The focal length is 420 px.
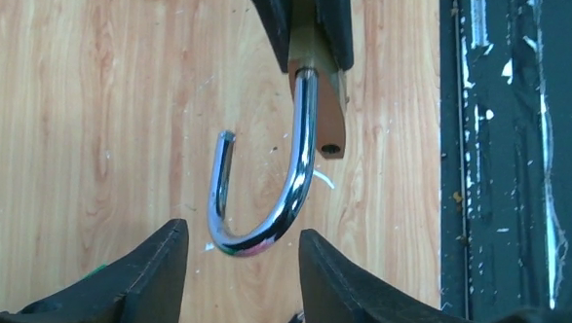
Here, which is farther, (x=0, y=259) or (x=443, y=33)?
(x=0, y=259)

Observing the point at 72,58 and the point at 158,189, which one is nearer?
the point at 158,189

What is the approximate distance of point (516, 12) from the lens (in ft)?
1.344

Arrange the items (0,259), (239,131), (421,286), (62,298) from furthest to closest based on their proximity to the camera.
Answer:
(0,259), (239,131), (421,286), (62,298)

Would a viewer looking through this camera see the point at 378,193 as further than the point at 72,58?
No

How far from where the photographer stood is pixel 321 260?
4.16 inches

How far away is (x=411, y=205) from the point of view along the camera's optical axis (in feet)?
1.330

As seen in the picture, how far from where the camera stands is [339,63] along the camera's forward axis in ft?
0.536

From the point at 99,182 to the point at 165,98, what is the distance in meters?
0.122

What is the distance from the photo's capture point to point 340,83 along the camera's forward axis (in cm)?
16.5

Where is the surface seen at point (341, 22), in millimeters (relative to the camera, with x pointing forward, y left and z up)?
(145, -18, 46)

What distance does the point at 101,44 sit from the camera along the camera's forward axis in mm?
482

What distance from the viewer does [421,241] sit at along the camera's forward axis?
0.401 m

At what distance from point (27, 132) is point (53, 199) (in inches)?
3.63

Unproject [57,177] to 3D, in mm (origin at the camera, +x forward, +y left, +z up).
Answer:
(473, 272, -19)

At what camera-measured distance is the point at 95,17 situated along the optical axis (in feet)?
1.600

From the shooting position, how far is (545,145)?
39.0 cm

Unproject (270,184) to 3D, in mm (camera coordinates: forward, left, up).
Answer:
(430, 17, -24)

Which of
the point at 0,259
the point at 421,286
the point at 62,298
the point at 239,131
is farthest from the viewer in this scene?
the point at 0,259

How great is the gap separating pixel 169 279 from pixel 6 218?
0.483 meters

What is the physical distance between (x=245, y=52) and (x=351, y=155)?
156 mm

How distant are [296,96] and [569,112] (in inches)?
13.72

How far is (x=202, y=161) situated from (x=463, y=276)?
0.276m
